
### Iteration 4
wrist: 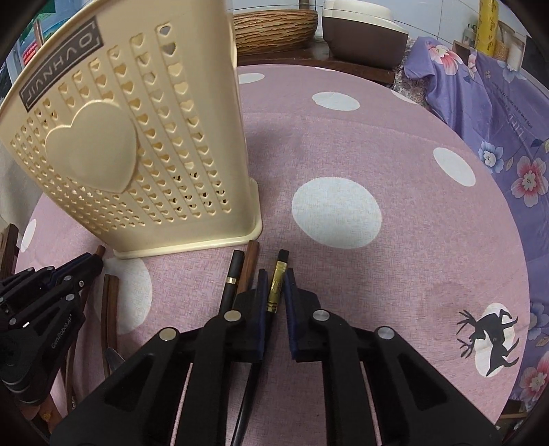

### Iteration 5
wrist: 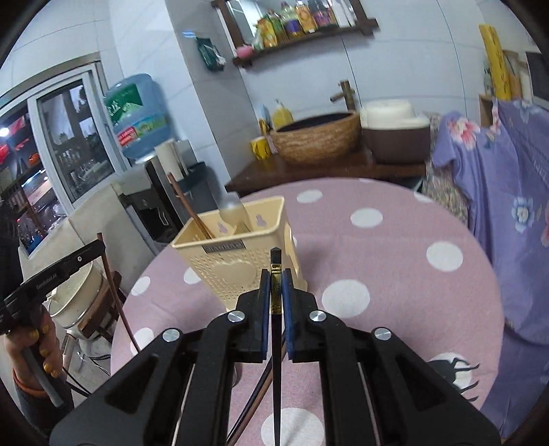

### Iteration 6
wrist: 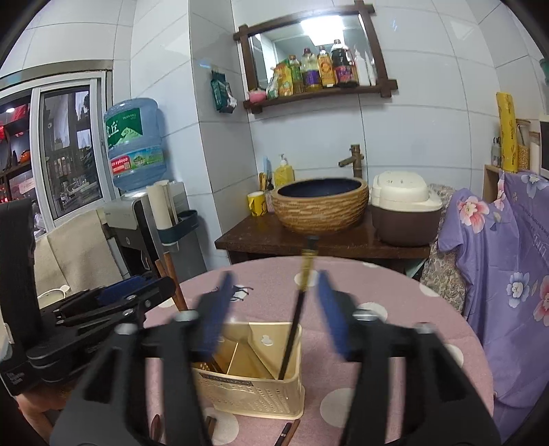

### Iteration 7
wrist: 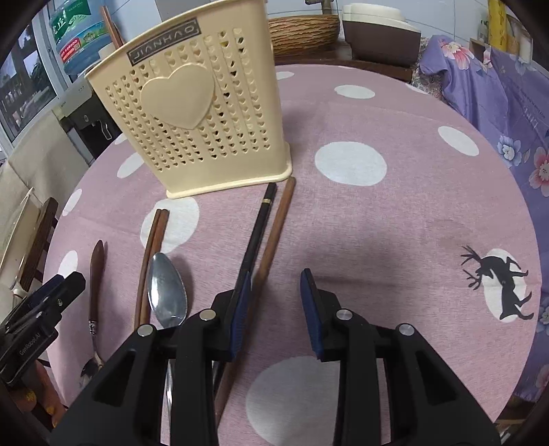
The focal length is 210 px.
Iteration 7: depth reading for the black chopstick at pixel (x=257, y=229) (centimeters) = 15.6
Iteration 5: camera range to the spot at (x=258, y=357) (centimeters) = 6.2
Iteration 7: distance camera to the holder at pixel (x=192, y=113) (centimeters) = 12.6
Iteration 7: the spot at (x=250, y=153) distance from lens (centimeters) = 16.4
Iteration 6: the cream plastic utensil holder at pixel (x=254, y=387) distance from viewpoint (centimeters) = 14.7
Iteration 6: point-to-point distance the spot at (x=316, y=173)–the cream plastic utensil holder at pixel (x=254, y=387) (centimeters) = 99.8
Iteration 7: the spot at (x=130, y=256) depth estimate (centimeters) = 16.7
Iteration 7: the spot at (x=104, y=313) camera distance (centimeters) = 13.4
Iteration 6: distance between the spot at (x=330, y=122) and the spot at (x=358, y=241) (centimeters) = 60.2
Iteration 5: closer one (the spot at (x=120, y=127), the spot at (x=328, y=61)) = spot at (x=120, y=127)
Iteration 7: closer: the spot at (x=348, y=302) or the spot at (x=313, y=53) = spot at (x=348, y=302)
